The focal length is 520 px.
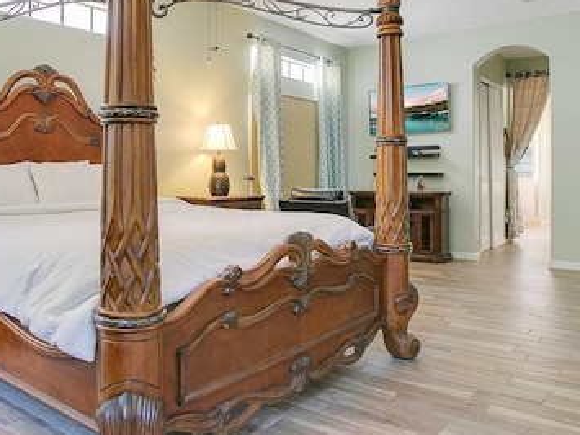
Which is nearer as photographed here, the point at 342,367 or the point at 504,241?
the point at 342,367

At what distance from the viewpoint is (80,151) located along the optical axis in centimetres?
377

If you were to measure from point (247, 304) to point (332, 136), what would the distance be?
508 centimetres

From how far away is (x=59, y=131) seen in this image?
3.65 meters

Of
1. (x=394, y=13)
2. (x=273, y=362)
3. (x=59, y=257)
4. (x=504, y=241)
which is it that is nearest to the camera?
(x=59, y=257)

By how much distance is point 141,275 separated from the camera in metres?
1.52

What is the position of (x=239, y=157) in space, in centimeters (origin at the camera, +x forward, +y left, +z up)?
(559, 56, 65)

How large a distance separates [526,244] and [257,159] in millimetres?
4486

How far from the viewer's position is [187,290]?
1.83 meters

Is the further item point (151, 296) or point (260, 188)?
point (260, 188)

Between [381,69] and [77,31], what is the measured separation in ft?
8.17

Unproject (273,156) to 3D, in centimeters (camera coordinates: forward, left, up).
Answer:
(579, 20, 69)

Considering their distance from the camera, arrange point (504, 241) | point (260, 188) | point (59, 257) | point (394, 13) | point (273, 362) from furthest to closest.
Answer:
1. point (504, 241)
2. point (260, 188)
3. point (394, 13)
4. point (273, 362)
5. point (59, 257)

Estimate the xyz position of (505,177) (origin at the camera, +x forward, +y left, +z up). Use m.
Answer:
(8.12, -3.18, 0.62)

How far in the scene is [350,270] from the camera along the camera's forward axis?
2654 millimetres

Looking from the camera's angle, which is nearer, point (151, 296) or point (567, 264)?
point (151, 296)

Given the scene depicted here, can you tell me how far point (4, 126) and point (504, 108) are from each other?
7024mm

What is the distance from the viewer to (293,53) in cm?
629

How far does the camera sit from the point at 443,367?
297 cm

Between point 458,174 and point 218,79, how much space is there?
3.28m

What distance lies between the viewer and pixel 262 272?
6.71 feet

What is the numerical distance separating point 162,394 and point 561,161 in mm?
5512

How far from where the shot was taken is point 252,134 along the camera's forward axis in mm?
5704
